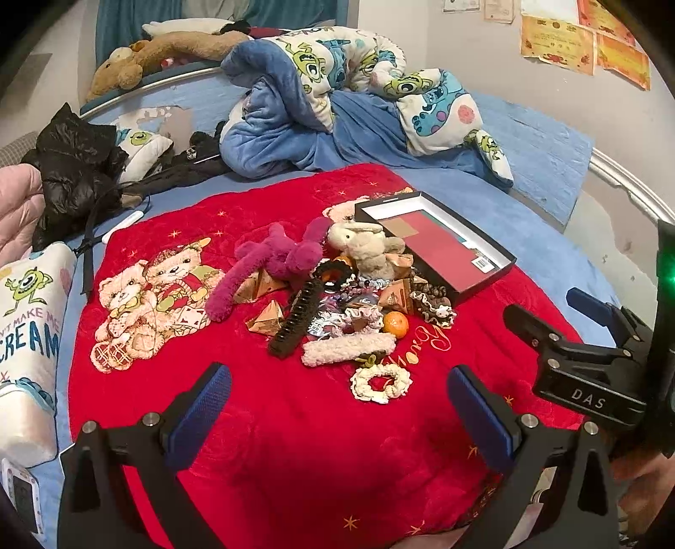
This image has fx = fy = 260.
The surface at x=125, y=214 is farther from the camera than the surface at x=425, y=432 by 38.3 centimeters.
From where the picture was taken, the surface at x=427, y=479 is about 21.2 centimeters away.
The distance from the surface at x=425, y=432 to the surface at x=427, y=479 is 5.9 centimeters.
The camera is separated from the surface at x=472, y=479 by 20.4 centimeters.
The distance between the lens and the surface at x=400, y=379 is 29.2 centimeters.
